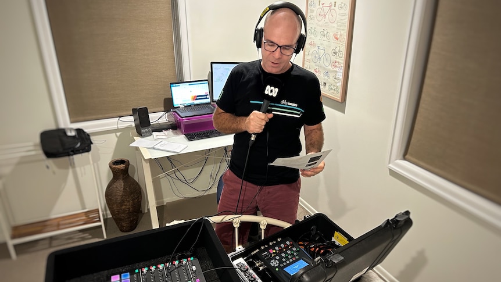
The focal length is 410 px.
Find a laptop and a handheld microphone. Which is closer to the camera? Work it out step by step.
Laptop: pixel (191, 98), depth ≈ 283.5 cm
Handheld microphone: pixel (268, 96), depth ≈ 164.5 cm
Depths: 164.5 < 283.5
Answer: handheld microphone
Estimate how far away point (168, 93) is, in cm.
283.5
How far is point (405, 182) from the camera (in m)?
2.107
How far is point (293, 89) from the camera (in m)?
1.756
